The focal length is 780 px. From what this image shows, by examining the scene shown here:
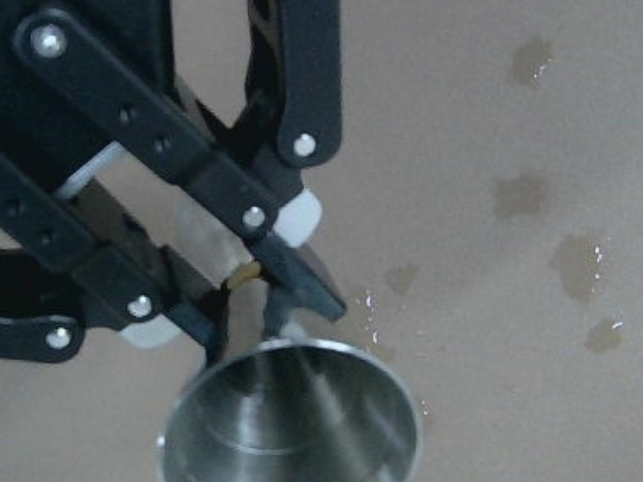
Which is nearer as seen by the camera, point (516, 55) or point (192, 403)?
point (192, 403)

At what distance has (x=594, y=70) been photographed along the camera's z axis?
310 millimetres

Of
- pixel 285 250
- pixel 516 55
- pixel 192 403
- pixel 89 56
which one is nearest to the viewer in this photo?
pixel 89 56

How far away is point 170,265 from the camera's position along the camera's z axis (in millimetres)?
175

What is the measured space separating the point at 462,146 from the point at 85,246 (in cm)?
19.8

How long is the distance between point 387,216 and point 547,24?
9.4 cm

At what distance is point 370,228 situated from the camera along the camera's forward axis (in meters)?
0.31

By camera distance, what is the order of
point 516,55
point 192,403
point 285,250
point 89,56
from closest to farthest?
1. point 89,56
2. point 192,403
3. point 285,250
4. point 516,55

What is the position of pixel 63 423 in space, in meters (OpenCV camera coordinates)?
(-0.108, 0.077, 0.320)

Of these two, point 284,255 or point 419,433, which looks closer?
point 419,433

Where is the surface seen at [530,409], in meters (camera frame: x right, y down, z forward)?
(0.081, 0.066, 0.313)

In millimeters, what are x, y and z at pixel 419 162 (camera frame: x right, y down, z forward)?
(38, -31, 313)

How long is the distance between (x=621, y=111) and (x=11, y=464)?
0.933ft

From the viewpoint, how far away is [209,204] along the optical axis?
0.497 ft

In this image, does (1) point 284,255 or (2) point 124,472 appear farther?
(2) point 124,472

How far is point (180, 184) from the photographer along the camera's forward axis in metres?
0.14

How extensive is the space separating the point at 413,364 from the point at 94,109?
21.1cm

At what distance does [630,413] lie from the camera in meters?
0.31

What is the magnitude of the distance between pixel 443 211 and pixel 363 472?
17.3 centimetres

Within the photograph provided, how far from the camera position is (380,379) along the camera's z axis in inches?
5.68

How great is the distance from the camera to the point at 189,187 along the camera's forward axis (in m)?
0.15

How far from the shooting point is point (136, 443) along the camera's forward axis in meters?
0.32

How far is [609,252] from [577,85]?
6.5 cm
